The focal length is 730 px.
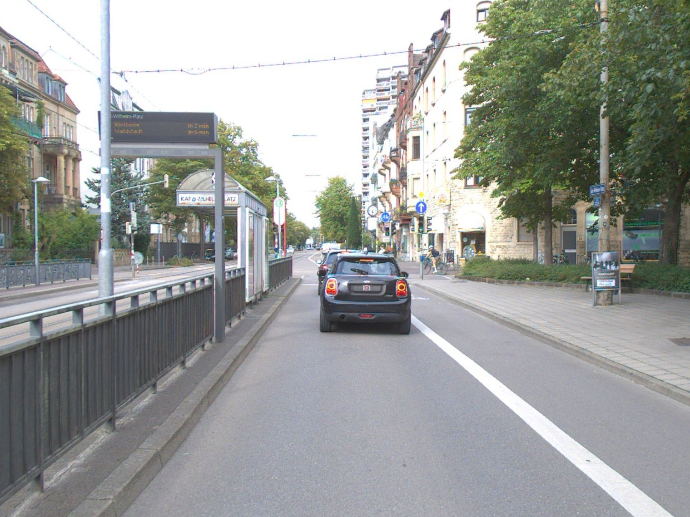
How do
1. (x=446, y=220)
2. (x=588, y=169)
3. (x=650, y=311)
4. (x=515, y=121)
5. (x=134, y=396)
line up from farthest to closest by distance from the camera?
(x=446, y=220) → (x=588, y=169) → (x=515, y=121) → (x=650, y=311) → (x=134, y=396)

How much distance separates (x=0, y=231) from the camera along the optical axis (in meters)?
55.0

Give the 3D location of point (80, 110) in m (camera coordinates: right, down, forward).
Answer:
(-28.11, -15.10, 79.57)

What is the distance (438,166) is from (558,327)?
42293 mm

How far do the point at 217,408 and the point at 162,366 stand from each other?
696 millimetres

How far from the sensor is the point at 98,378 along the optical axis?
5.22 metres

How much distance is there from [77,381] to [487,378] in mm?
5419

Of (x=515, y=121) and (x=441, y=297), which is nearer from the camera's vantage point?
(x=441, y=297)

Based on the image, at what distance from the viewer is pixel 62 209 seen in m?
61.0

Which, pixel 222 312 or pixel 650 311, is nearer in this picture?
pixel 222 312

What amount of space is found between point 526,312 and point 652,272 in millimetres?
6964

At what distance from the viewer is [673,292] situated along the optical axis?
63.3 ft

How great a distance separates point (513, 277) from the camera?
27.3 meters

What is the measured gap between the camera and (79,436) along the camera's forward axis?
15.8 ft

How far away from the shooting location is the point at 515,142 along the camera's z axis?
26493mm

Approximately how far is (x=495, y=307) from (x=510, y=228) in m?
30.0

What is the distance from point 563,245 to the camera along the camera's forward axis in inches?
1791

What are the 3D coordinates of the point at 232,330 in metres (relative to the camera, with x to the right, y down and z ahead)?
(-1.86, 1.14, 12.29)

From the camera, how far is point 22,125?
53466 millimetres

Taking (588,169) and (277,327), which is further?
(588,169)

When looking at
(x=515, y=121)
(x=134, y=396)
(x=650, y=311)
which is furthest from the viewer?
(x=515, y=121)

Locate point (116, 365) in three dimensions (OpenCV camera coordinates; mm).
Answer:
(-1702, 762, 5566)

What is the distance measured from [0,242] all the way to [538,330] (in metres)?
44.9
